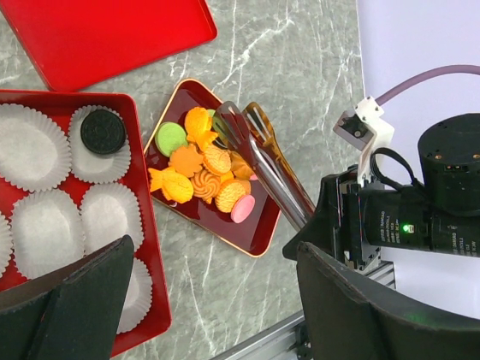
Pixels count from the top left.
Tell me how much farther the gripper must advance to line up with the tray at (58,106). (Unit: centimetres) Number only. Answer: 19.0
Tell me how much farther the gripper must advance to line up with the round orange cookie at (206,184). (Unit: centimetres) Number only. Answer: 21.3
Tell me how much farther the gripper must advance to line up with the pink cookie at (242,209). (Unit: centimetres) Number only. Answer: 21.9
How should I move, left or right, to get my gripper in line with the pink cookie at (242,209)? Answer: right
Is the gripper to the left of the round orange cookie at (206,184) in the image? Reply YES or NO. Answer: NO.
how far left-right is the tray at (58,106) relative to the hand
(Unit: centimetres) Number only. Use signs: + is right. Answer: -15.6
